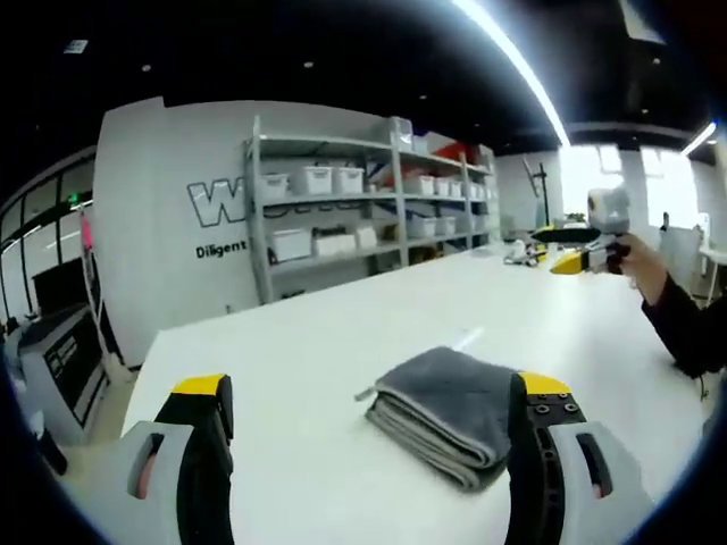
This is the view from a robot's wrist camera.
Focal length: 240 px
Can you see whether pixel (190, 224) or pixel (218, 328) is farther from the camera?
pixel (190, 224)
What is the distance between the camera and pixel (289, 411) (centimeters)?
~31 cm
What's the depth to pixel (195, 122) (centimeters)?
~192 cm
How far does the camera sit from pixel (277, 249) (centimeters)?
~222 cm
camera to pixel (319, 250) distance pls
Answer in centimeters.
~244 cm
I want to know how far pixel (203, 203) is from the camera. Answer in centimeters.
~221 cm
How far is pixel (319, 250) from pixel (195, 122) (centimeters)?
~229 cm
